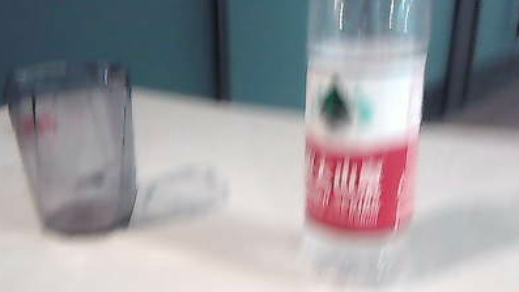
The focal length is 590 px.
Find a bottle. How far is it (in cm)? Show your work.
Location: (371, 4)
Opposite edges: (306, 84), (421, 90)
Apparent size = √((421 - 306)² + (90 - 84)²) = 115 px
Actual size ≈ 5.9 cm
Depth = focal length · actual size / apparent size = 590 · 5.9 / 115 = 30.3 cm
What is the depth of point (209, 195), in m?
0.475
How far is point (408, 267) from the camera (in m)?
0.370
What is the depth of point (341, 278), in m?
0.352
